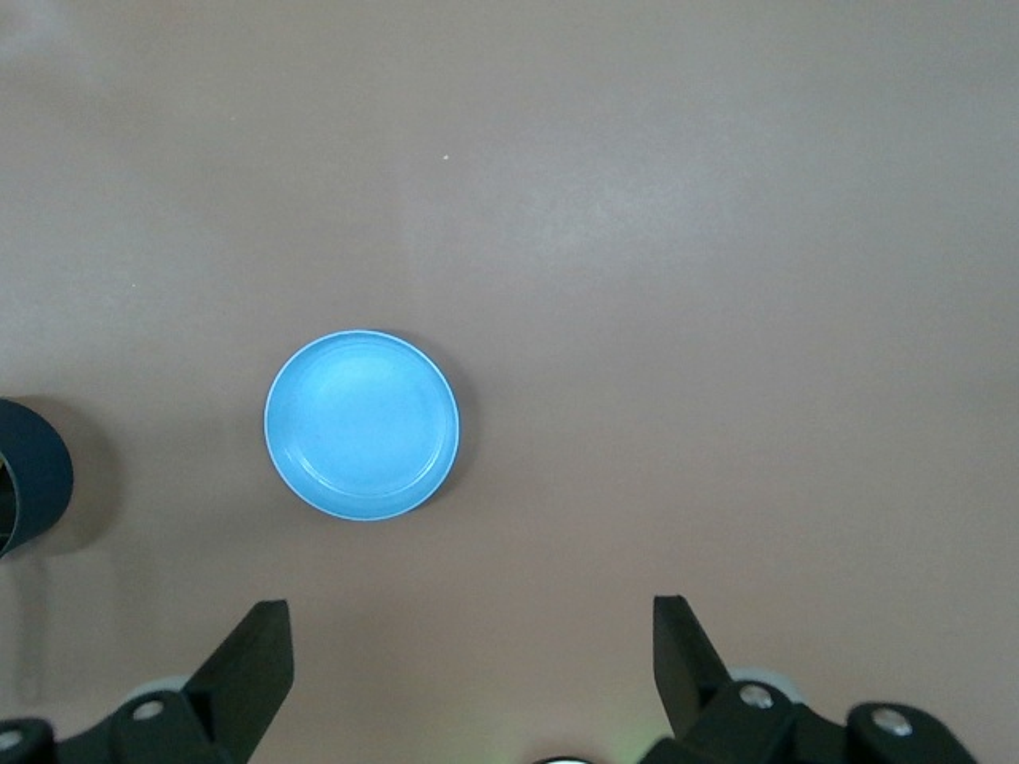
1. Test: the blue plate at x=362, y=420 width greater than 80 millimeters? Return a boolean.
true
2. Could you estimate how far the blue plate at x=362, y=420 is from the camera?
The depth is 0.641 meters.
